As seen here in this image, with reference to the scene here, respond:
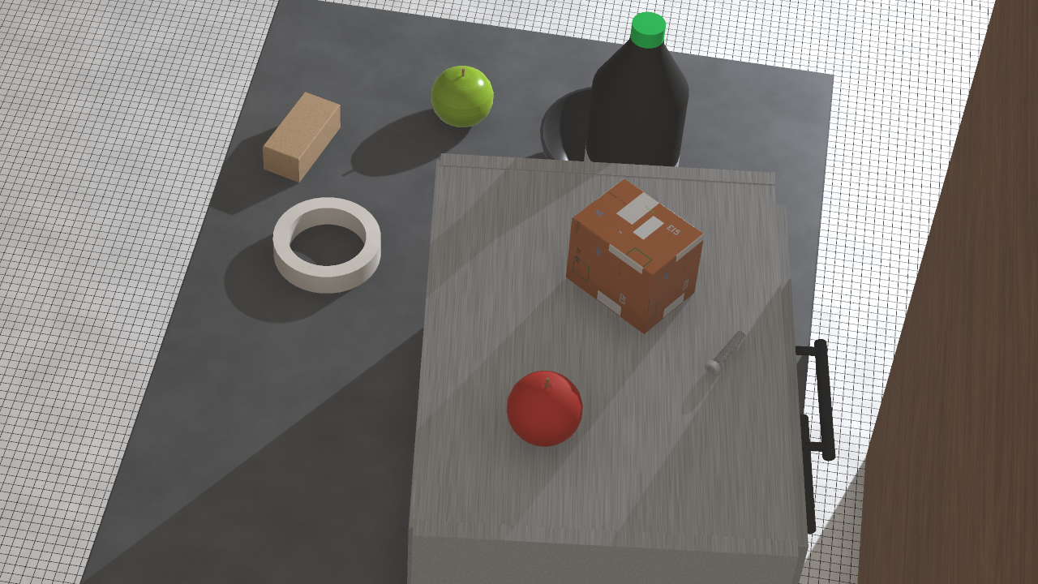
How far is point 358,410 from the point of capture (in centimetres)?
204.6

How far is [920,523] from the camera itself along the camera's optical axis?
7.359ft

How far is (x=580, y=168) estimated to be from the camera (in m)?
1.949

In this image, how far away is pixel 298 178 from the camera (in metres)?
2.225

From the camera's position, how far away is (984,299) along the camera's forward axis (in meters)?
2.037

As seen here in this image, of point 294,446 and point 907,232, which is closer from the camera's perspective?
point 294,446

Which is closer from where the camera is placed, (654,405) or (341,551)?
(654,405)

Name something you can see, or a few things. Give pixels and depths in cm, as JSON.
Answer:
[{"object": "box", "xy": [634, 255], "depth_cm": 178.5}]

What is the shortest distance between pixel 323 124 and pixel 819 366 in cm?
61.6

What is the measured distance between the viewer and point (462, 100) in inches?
88.55

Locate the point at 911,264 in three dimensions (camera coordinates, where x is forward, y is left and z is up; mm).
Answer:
(3097, -546, 38)

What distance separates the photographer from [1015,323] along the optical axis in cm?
184.3

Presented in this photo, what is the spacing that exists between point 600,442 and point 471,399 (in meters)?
0.110

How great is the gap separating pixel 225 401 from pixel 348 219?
0.243m

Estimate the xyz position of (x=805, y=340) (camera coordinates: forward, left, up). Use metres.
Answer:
(2.129, -0.275, -0.046)

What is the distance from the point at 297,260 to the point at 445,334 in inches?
13.90

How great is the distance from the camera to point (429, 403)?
5.810 feet

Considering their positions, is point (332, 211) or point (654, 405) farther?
point (332, 211)
